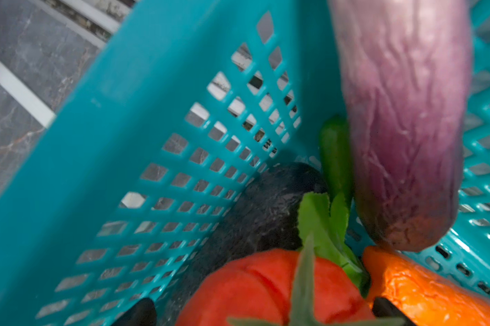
In the camera's image, would moving the purple eggplant straight to the right head it toward the red tomato near (232,302)?
Answer: no
When painting this scene from back to front, would the carrot be painted after the purple eggplant?
Answer: no
In a depth map where nearer surfaces are rendered brighter, which of the carrot or the red tomato near (232,302) would appear darker?
Answer: the carrot
If the image is read out row by row starting from the top, is the purple eggplant reached after the red tomato near (232,302)?
Answer: no
Seen through the front of a slide of this image, which side holds the carrot, right or left?
Answer: right
If the two objects switched spots, which would shift right in the camera's view, the carrot or the red tomato near (232,302)?
Answer: the red tomato
